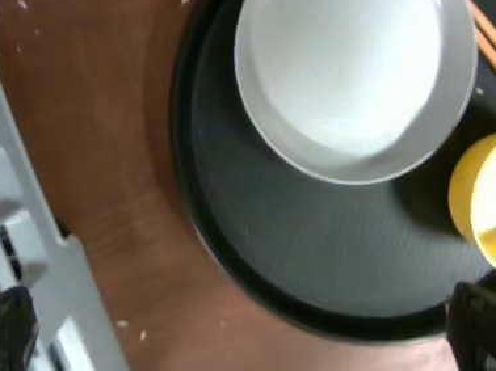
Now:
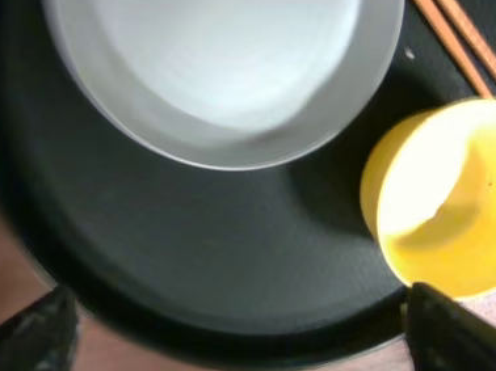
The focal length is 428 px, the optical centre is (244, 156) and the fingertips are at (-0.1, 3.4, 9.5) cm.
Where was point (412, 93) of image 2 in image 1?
[482, 121]
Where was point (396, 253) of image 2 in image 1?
[485, 245]
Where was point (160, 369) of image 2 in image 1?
[302, 345]
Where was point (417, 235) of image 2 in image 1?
out of view
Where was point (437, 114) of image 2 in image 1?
out of view
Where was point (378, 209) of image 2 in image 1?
[471, 212]
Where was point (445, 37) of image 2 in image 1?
out of view
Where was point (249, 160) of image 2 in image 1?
[366, 176]
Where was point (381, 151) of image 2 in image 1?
[464, 167]
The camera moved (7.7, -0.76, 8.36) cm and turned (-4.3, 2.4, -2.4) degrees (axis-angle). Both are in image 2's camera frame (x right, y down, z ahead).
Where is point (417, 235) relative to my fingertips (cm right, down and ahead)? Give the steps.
Same point in image 1: out of view, so can't triangulate
Estimated depth ≈ 29.1 cm
Right of the camera = (x − centre x) × depth ÷ focal length = (417 − 244) × 29.1 ÷ 428 = 11.8 cm
Down from the camera = (y − centre y) × depth ÷ focal length = (235 − 156) × 29.1 ÷ 428 = 5.4 cm
Offset = (right, down, depth) − fingertips = (11.8, 5.4, 29.1) − (-0.1, 3.4, 9.5) = (11.9, 2.0, 19.6) cm
Between the fingers? no
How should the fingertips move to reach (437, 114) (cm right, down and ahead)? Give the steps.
Same point in image 1: out of view, so can't triangulate
Estimated depth ≈ 23.0 cm
Right of the camera = (x − centre x) × depth ÷ focal length = (437 − 244) × 23.0 ÷ 428 = 10.4 cm
Down from the camera = (y − centre y) × depth ÷ focal length = (114 − 156) × 23.0 ÷ 428 = -2.3 cm
Offset = (right, down, depth) − fingertips = (10.4, -2.3, 23.0) − (-0.1, 3.4, 9.5) = (10.5, -5.7, 13.5) cm
Between the fingers? no
